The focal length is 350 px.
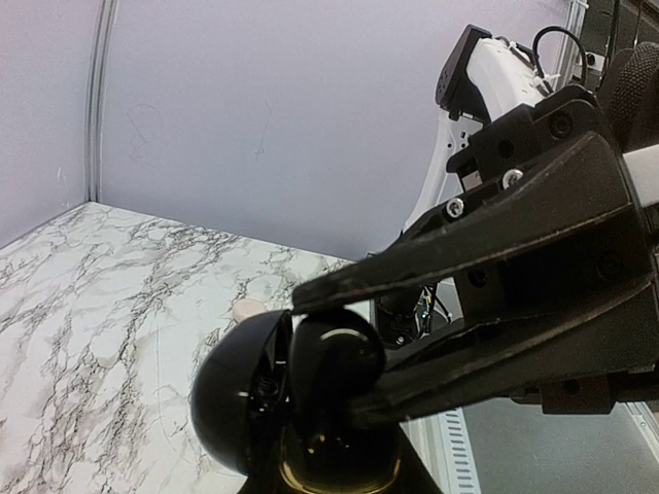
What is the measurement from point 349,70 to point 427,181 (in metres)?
0.32

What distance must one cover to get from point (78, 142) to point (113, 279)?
44.1 centimetres

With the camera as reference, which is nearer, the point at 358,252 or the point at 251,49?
the point at 251,49

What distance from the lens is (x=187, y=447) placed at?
284 mm

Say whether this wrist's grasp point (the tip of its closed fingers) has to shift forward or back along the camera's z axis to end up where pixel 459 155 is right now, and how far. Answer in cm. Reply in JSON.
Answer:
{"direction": "forward", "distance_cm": 2.8}

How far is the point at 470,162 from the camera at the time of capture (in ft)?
0.38

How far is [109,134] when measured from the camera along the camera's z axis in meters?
0.70

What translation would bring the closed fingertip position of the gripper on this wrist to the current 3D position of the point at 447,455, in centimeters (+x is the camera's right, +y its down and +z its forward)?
(12.7, 17.8, 24.7)

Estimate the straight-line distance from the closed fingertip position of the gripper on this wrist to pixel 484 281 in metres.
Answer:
0.07

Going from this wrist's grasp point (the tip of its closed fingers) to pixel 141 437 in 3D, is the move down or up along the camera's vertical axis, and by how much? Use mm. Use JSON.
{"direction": "down", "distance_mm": 130}

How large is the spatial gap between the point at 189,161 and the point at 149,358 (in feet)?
1.62

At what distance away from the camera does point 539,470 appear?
32.4 cm

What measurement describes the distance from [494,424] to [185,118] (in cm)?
80.7

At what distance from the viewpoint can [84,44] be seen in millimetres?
552

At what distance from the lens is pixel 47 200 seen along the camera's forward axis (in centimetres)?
59.7

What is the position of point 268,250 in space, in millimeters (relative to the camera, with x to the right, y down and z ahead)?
(-136, -7, 689)

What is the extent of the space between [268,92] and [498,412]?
0.70m

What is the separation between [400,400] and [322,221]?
71.3 cm

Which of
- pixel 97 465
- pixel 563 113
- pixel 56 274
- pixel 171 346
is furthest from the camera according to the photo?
pixel 56 274

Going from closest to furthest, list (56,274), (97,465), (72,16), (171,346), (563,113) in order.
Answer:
1. (563,113)
2. (97,465)
3. (171,346)
4. (56,274)
5. (72,16)

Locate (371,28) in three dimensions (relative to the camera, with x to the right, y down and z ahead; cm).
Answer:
(6.9, -44.0, 57.8)

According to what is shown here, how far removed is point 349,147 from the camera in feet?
2.25

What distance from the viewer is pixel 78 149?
661mm

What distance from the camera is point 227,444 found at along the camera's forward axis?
60 millimetres

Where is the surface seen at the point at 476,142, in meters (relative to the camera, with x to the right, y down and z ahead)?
(0.047, -0.038, 0.107)

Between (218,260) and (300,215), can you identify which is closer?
(218,260)

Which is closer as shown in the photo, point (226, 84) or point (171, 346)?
point (171, 346)
